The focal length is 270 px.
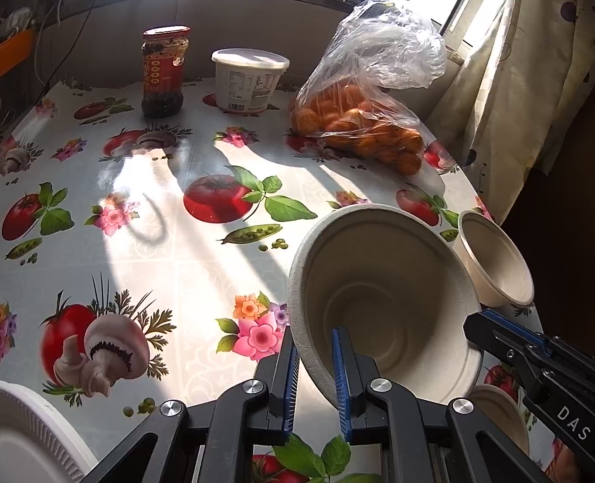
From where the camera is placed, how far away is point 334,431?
0.482 ft

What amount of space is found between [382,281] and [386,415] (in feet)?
0.387

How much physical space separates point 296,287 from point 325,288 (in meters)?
0.046

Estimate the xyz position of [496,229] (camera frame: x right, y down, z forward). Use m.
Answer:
(0.256, -0.022, 0.277)

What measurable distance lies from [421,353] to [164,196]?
25.9 cm

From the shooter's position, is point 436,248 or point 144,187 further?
point 144,187

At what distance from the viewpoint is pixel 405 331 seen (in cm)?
16.7

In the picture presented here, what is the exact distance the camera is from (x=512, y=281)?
251mm

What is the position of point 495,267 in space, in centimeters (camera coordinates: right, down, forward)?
(25.6, 2.7, 27.7)

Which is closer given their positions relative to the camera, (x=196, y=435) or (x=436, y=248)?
(x=196, y=435)

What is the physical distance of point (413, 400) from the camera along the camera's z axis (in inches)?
2.55

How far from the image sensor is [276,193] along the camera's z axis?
27.6 centimetres

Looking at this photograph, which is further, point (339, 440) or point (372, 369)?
point (339, 440)

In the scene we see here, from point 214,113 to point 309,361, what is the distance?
15.07 inches

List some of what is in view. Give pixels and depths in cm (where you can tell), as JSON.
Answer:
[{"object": "white tub", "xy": [249, 81], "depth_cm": 32.9}, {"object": "white plate", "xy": [14, 449]}, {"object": "curtain", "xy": [533, 70]}, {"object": "beige paper bowl", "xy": [385, 296], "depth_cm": 17.4}, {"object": "round table", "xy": [149, 253], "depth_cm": 19.8}, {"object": "sauce jar", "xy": [164, 72], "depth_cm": 27.8}]

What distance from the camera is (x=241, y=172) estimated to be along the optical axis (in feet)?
0.936

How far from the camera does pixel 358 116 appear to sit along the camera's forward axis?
1.123ft

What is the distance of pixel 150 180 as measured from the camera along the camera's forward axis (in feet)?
0.810
